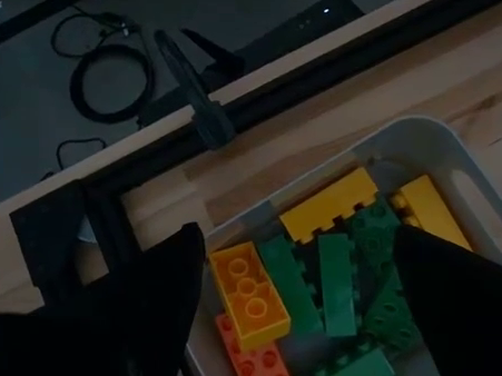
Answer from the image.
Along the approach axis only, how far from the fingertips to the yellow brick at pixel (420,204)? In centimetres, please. about 10.9 cm
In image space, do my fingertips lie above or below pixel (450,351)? above
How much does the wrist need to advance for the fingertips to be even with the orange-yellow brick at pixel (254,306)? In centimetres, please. about 8.5 cm
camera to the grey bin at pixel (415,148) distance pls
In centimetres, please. about 22.0 cm
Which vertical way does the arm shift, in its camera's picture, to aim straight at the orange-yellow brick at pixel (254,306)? down
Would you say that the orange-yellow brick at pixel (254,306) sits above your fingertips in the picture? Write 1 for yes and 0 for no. 0
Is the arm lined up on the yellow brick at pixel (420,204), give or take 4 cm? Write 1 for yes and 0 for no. 0
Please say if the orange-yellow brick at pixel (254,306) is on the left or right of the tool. left
